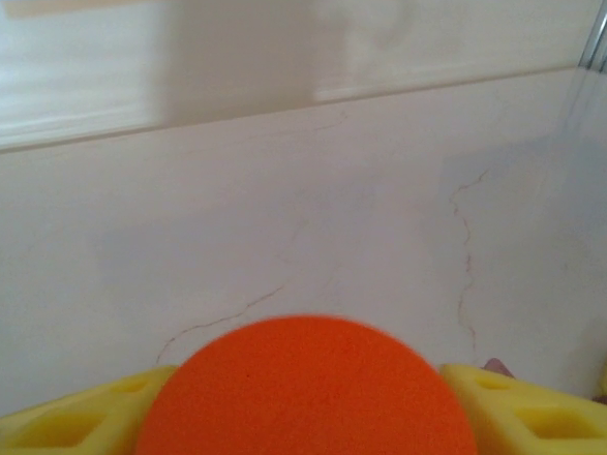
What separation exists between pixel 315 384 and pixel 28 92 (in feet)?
1.467

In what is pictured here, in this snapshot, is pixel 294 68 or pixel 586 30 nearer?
pixel 294 68

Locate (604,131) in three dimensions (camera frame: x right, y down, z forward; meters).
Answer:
(0.330, -0.105, 0.443)

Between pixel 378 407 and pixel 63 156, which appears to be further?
pixel 63 156

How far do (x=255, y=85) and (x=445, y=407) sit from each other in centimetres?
46.5

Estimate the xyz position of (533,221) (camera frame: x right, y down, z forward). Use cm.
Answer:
(17.0, -0.4, 30.0)

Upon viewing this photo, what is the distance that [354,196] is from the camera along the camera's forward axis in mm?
327

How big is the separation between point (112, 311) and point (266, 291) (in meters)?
0.087

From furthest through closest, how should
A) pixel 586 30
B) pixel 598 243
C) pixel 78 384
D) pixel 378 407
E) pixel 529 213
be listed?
pixel 586 30, pixel 529 213, pixel 598 243, pixel 78 384, pixel 378 407

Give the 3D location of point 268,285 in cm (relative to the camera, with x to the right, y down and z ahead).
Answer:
(-2.1, 3.5, 24.3)

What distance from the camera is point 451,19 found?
53.7cm

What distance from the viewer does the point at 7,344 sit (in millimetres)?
206

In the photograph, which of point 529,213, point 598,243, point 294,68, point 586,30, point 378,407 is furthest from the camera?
point 586,30

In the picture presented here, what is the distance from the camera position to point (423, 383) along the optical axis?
0.065 metres

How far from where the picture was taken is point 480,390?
7.2cm

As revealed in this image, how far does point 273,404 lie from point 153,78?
438 millimetres

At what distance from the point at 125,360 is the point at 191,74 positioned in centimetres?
33.7

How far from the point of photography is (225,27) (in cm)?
43.1

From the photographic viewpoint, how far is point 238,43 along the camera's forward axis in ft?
1.461

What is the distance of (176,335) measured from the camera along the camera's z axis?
21.2cm

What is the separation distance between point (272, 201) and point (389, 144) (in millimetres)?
155

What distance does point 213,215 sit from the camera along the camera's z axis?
303 millimetres

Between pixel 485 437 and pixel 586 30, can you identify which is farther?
pixel 586 30
